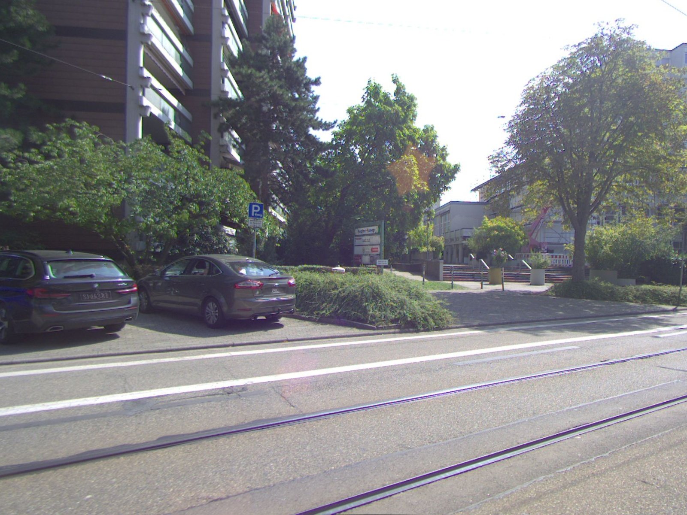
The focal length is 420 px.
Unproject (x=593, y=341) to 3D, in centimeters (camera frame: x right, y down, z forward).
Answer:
(477, 154, 773)

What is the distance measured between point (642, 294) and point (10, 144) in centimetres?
2393

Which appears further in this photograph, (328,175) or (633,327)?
(328,175)

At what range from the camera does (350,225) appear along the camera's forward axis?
75.6ft

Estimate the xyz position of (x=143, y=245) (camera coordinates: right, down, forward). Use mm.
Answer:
(-7126, -400, 15701)

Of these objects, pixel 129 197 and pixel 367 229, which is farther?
pixel 367 229

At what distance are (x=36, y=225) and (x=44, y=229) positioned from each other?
0.29m

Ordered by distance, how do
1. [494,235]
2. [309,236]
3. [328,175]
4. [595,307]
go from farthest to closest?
1. [494,235]
2. [328,175]
3. [309,236]
4. [595,307]

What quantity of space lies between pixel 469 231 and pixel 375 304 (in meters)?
36.3

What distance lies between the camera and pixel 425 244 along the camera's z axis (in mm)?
31652

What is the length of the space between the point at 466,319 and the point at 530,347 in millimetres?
3316

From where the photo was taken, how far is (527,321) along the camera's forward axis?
1079cm

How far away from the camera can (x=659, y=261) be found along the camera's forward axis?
28.6 meters

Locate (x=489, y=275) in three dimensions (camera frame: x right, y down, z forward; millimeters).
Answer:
(9172, 1089, 25867)

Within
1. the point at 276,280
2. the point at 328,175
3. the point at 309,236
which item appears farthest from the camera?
the point at 328,175

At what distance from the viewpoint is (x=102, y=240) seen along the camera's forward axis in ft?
56.6

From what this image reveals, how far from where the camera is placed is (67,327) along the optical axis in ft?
27.4

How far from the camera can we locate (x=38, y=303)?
678 cm

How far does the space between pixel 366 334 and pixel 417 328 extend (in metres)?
1.46

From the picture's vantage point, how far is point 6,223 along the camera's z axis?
17.2 metres

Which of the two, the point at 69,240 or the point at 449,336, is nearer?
the point at 449,336

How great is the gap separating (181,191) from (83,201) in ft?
11.1

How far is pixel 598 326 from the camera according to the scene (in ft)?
31.7
